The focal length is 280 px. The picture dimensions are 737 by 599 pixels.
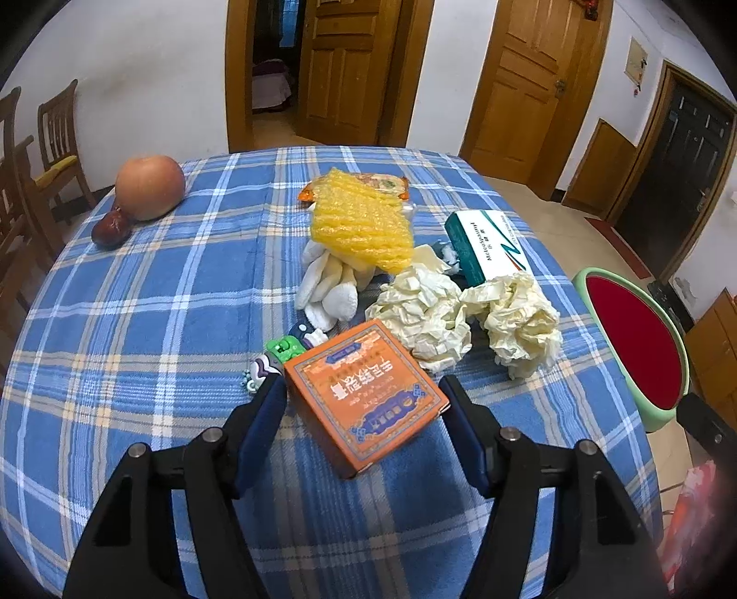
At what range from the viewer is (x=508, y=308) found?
0.392ft

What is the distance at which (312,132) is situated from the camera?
1.852 meters

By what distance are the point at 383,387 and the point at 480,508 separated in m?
0.087

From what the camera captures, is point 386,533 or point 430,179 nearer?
point 386,533

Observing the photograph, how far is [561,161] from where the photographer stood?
1.567 m

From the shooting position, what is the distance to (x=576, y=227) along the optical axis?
1.651 metres

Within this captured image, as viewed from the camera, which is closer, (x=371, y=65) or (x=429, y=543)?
(x=429, y=543)

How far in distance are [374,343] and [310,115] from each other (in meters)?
2.239

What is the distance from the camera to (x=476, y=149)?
5.486 ft

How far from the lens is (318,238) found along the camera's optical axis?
12.7cm

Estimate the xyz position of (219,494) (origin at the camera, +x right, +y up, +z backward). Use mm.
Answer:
(-35, -46, -50)

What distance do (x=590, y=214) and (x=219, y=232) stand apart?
2.980 metres

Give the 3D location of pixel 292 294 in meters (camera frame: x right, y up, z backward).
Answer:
(-0.046, 0.007, -0.177)

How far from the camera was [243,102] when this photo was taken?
104.3 centimetres

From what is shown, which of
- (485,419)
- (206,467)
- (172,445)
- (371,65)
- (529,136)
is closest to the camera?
(206,467)

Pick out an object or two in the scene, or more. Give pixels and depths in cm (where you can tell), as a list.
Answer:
- orange box [366, 394]: 9.6 cm
- teal-and-white carton [484, 242]: 17.5 cm
- blue plaid table [138, 323]: 14.5 cm
- yellow foam net [359, 226]

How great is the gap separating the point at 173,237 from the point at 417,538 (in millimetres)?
275

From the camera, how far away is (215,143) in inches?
46.21
